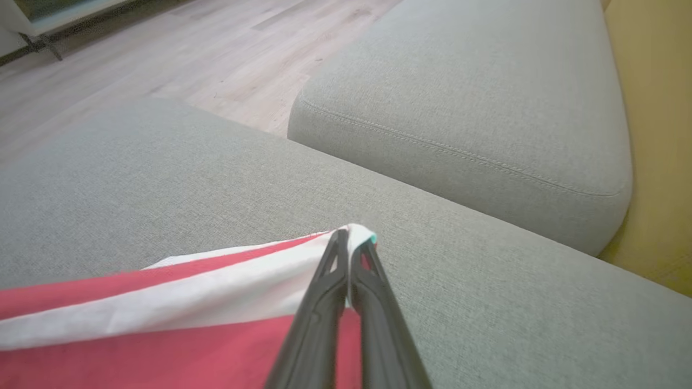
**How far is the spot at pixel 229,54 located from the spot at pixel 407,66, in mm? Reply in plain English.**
The vector from the spot at pixel 229,54 to the spot at pixel 407,66 has a length of 1236 millimetres.

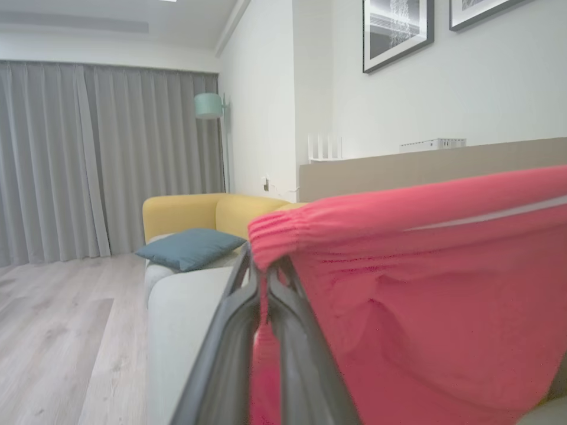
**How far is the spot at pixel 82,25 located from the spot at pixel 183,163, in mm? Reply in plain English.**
The vector from the spot at pixel 82,25 to the spot at pixel 183,163 has a length of 1663 millimetres.

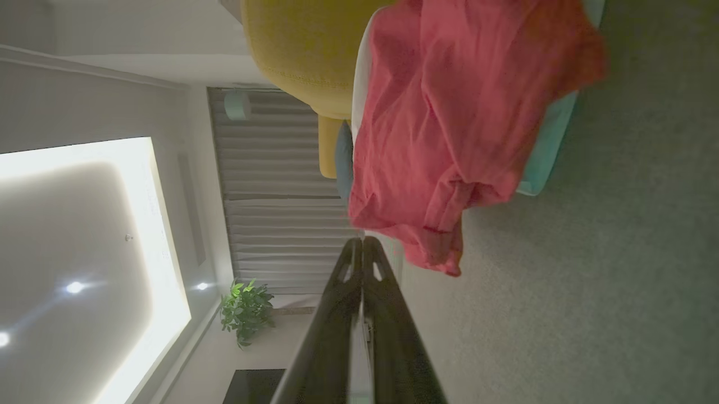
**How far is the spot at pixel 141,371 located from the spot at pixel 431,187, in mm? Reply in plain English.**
The vector from the spot at pixel 141,371 to the spot at pixel 431,187 has a length of 3675 millimetres.

